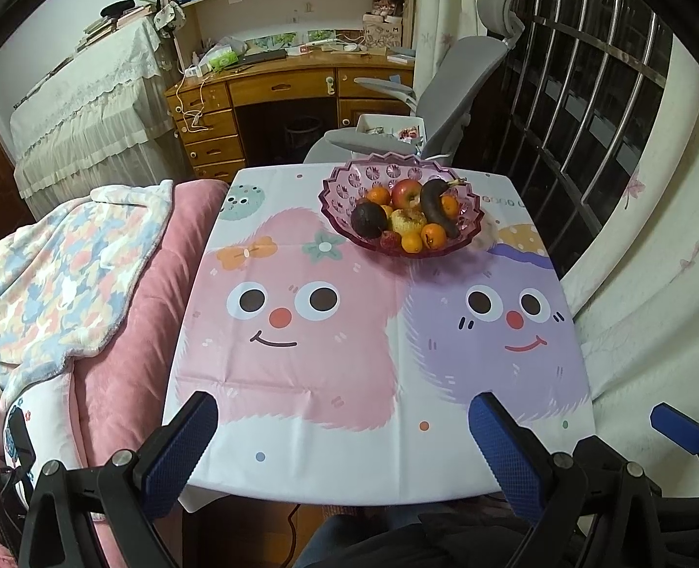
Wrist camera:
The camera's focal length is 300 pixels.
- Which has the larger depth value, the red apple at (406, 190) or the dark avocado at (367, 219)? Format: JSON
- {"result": "red apple"}
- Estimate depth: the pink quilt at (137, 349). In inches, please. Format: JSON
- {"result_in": 21.1}
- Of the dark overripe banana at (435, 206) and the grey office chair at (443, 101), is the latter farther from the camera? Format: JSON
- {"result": true}
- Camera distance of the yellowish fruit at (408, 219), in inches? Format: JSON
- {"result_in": 18.0}
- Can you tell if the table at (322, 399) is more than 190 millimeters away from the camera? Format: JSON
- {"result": true}
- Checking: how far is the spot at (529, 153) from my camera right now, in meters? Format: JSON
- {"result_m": 0.728}
